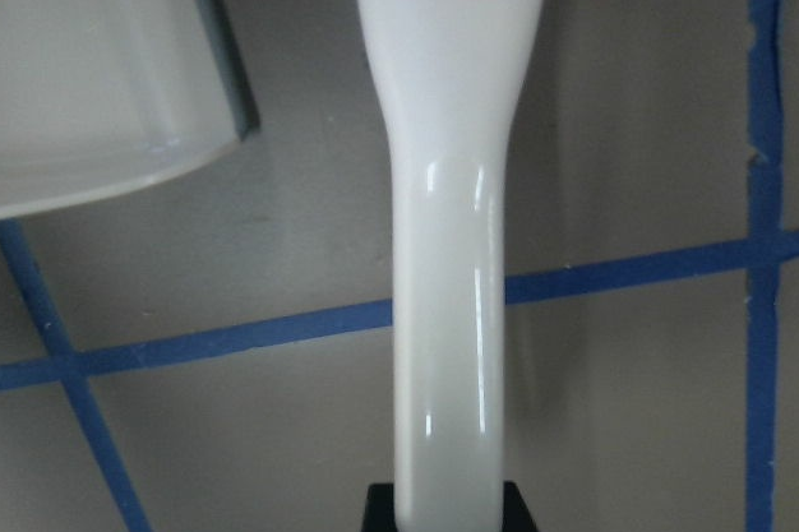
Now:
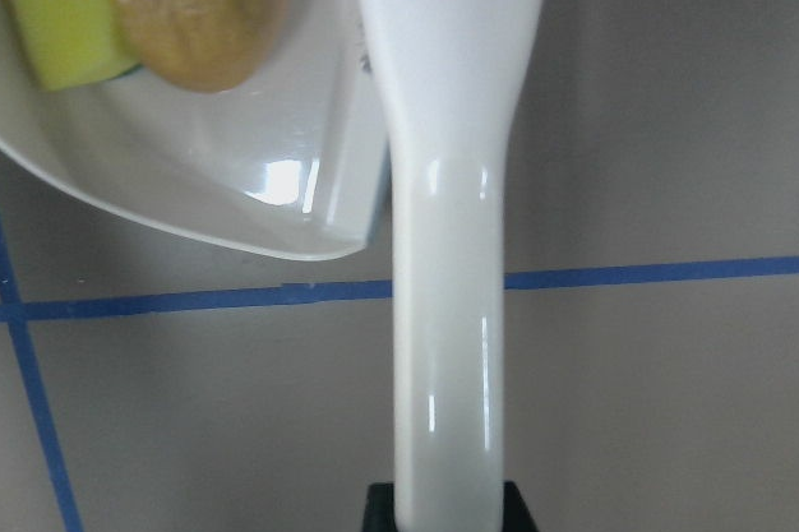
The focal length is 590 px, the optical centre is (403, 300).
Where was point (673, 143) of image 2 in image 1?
out of view
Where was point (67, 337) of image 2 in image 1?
[140, 394]
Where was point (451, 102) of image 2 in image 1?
moved
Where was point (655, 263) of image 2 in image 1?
out of view
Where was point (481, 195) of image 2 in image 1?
moved
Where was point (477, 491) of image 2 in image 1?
moved
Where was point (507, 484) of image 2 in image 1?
on the gripper
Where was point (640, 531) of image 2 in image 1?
out of view
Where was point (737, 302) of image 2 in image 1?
out of view
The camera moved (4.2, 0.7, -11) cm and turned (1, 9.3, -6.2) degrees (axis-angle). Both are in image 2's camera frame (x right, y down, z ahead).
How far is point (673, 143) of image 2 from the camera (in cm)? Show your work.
Match in image 1: out of view, so can't triangulate
Depth: about 29.4 cm
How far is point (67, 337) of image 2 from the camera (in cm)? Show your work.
Match in image 1: (140, 394)
Lens distortion: small
Corrected for the turn = (140, 394) rotated by (-1, -9.3, 6.2) degrees = (4, 377)
Disparity in x = 4 - 67 = -63 px
Pixels from centre = 4 - 403 = -399 px
Depth = (focal length * move right - pixels from centre * move ahead) / disparity = (590 * 4.2 - (-399) * (-11)) / (-63) = (2478 - 4389) / (-63) = -1911 / (-63) = 30.3 cm
